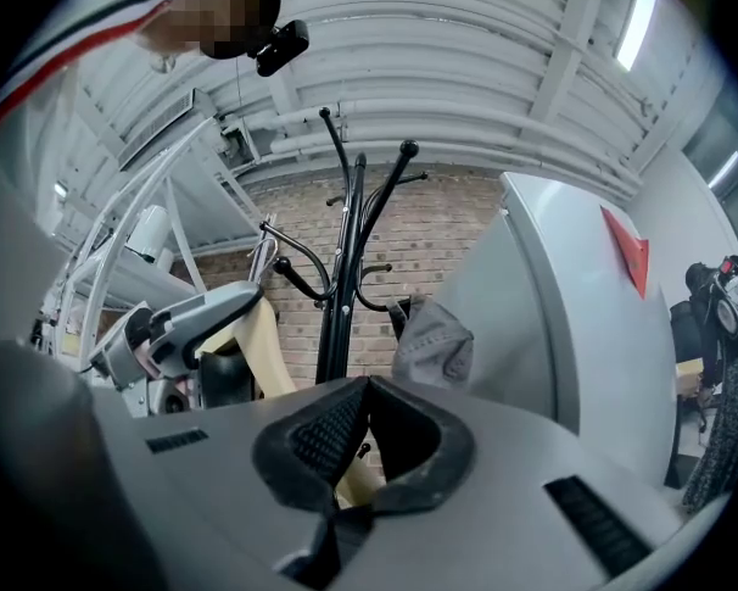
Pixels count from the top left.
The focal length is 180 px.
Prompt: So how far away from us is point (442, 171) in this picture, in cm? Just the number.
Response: 110.5

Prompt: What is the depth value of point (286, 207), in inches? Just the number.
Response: 42.6

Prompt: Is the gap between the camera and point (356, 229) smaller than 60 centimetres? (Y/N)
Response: Y.

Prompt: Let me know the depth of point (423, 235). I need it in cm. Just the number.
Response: 92.8

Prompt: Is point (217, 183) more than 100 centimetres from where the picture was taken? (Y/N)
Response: N.

